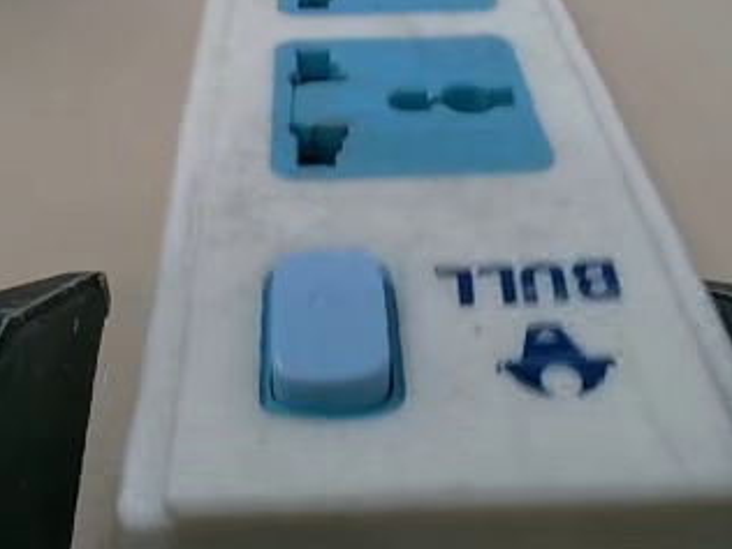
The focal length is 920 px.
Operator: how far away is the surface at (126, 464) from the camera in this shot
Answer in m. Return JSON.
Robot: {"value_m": 0.070}
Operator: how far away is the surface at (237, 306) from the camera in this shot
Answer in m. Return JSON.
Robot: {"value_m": 0.081}
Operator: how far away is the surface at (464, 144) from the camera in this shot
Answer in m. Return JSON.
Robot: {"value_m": 0.102}
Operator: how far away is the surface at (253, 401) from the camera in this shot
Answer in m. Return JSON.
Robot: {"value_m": 0.074}
